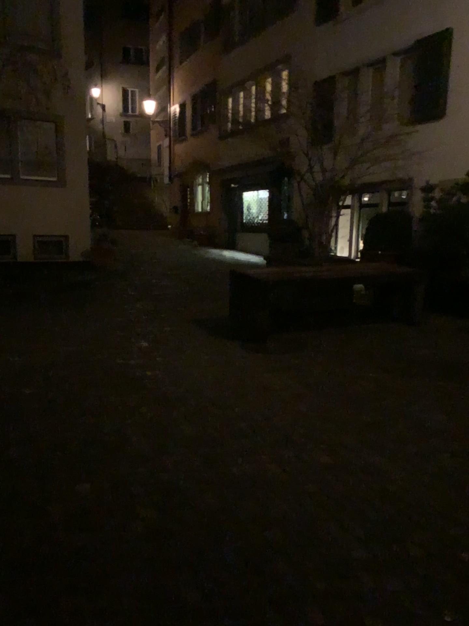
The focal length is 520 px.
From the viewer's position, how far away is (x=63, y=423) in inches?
138

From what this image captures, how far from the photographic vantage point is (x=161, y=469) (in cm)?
295

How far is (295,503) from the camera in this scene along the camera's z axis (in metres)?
2.66

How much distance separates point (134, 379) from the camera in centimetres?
444

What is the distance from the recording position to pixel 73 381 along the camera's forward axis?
14.1 feet

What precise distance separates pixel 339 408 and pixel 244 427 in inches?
35.1

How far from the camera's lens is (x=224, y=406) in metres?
3.95

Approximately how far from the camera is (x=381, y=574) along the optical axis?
7.10 ft

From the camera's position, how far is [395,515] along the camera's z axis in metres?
2.61

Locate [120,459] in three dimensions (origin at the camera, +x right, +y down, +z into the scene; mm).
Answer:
(-671, 904, 3037)

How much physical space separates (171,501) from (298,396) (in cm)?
186

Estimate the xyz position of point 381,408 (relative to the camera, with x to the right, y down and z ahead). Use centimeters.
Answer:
(116, 81, 407)

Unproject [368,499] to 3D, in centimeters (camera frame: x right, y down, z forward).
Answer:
(72, 103, 275)

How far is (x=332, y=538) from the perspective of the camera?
239 centimetres
